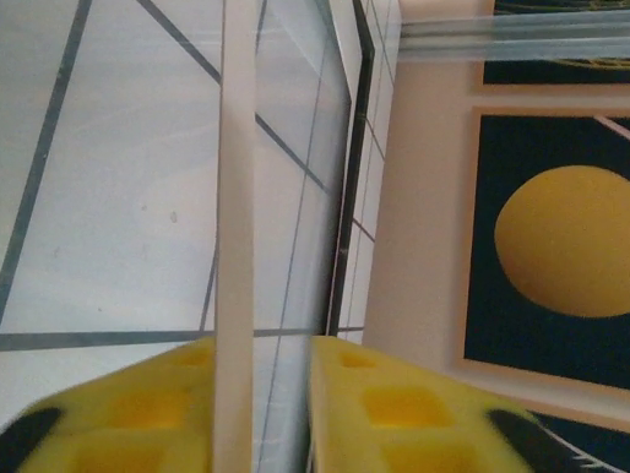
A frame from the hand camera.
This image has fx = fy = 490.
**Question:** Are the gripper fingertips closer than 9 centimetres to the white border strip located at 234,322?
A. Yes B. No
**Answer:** A

